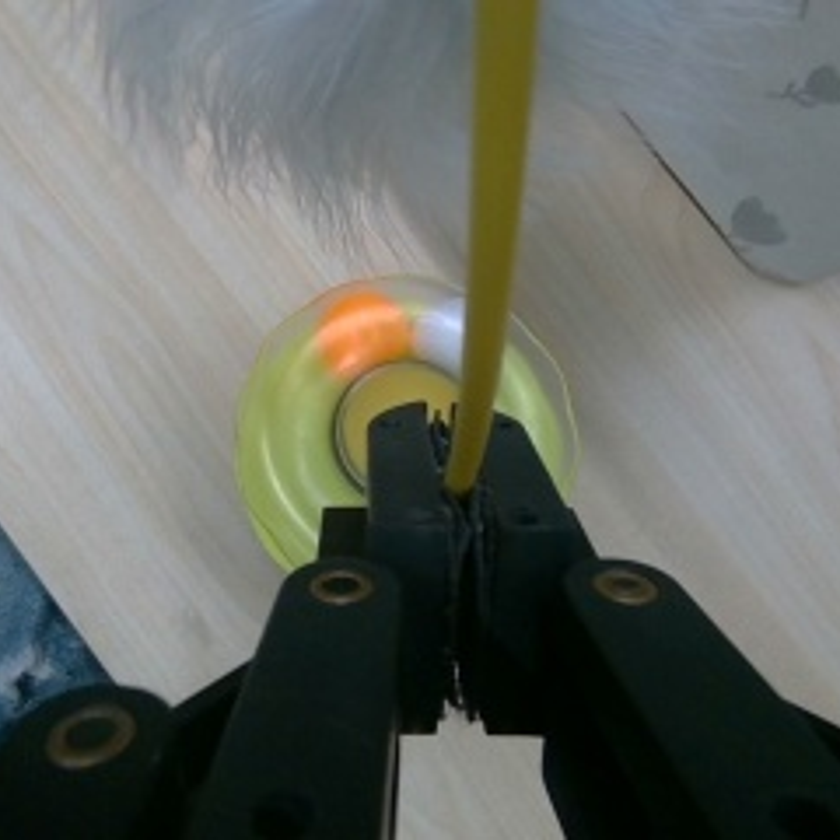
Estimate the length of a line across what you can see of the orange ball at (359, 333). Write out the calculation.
Real size ≈ 2.1 cm
Endpoints: (319, 349), (404, 316)
Apparent size = √((404 − 319)² + (349 − 316)²) = 91 px
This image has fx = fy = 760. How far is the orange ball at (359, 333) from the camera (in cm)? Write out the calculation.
Depth = focal length × real size / apparent size = 760 × 2.1 / 91 = 17.5 cm
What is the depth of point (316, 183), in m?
0.260
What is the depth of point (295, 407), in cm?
17.2
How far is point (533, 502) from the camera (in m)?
0.087
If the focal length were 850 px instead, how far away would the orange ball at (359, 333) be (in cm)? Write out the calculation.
Depth = focal length × real size / apparent size = 850 × 2.1 / 91 = 19.6 cm
